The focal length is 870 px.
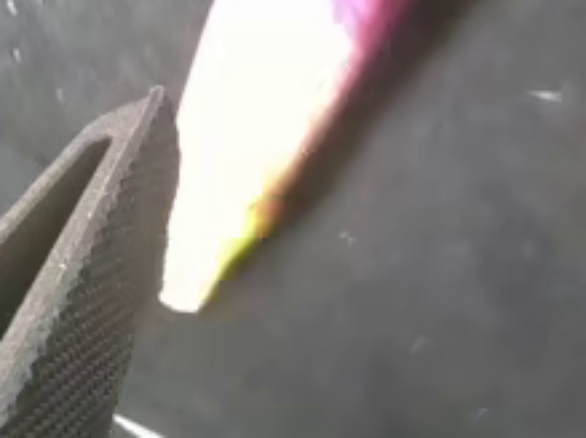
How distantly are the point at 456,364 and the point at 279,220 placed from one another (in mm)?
58

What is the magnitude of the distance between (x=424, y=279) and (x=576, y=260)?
0.04m

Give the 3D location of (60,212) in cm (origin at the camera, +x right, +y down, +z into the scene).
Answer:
(-2.8, -0.1, 11.2)

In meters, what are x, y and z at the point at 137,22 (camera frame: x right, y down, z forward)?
(-0.039, -0.051, 0.232)

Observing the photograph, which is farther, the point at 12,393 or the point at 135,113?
the point at 135,113

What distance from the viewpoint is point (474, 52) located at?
21.0 cm

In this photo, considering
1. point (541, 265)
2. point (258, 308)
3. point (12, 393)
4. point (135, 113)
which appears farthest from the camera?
point (258, 308)

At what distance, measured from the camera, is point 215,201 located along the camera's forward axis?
21.3cm

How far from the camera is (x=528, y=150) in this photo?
0.685 feet

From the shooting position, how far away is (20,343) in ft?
0.30

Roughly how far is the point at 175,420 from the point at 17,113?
0.09 m

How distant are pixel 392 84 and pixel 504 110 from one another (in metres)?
0.03

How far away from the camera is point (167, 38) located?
0.23 m

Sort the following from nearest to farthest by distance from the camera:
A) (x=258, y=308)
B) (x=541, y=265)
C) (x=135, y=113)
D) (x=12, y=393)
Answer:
(x=12, y=393) < (x=135, y=113) < (x=541, y=265) < (x=258, y=308)

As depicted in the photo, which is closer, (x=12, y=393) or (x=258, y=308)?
(x=12, y=393)

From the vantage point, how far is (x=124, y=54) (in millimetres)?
234

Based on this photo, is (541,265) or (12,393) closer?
(12,393)

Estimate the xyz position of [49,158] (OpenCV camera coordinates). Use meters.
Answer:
(-0.063, -0.016, 0.242)

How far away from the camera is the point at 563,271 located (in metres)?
0.21

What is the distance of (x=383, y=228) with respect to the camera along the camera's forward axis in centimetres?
22.1

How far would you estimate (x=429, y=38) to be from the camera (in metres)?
0.21

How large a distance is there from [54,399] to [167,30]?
15.2cm

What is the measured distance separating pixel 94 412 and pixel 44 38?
0.16 metres
